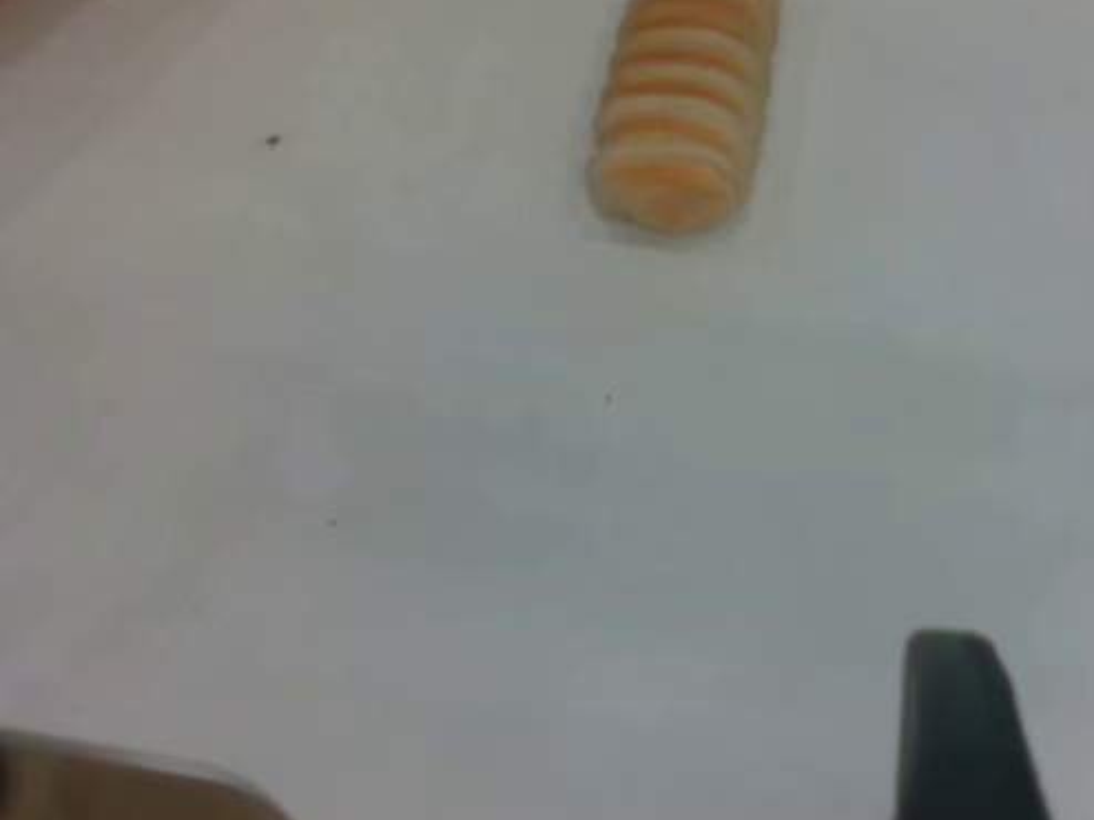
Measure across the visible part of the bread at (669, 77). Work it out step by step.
True span ~ 6.1 cm
Edge pixels: (612, 66), (766, 97)
Span in the image = sqrt((766 - 612)**2 + (97 - 66)**2) = 157 px
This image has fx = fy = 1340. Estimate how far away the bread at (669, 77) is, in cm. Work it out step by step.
Depth = focal length * true span / span in the image = 1340 * 6.1 / 157 = 52.1 cm
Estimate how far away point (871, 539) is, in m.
0.47
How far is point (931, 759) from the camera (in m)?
0.10
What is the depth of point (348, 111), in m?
0.55
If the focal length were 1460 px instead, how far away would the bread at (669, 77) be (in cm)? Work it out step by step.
Depth = focal length * true span / span in the image = 1460 * 6.1 / 157 = 56.7 cm
